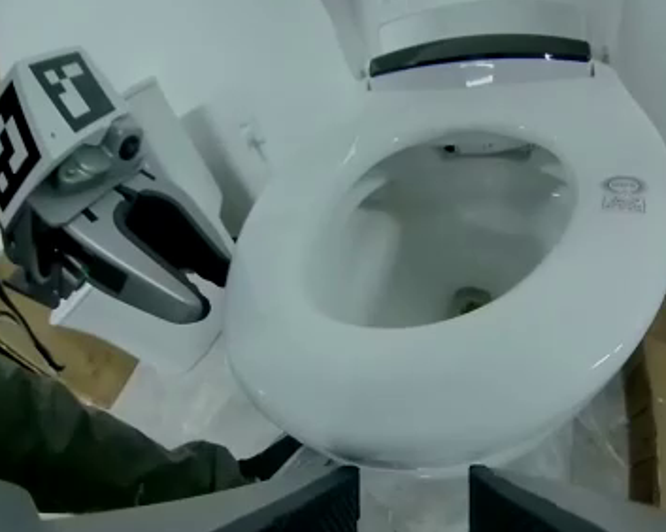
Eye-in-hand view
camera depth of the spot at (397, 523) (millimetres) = 387
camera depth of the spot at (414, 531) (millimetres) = 363
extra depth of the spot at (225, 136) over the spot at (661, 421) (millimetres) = 726
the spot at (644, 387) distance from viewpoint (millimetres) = 264
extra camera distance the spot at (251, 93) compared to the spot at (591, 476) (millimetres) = 514
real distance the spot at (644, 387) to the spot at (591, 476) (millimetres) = 188
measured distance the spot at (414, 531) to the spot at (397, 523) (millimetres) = 36
